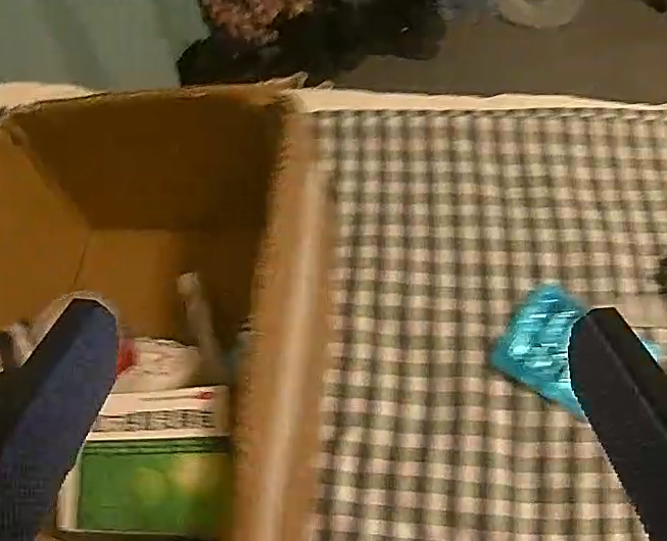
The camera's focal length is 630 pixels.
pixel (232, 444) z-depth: 28.3 cm
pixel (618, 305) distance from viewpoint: 39.2 cm
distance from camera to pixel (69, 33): 96.2 cm
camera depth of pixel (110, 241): 49.3 cm
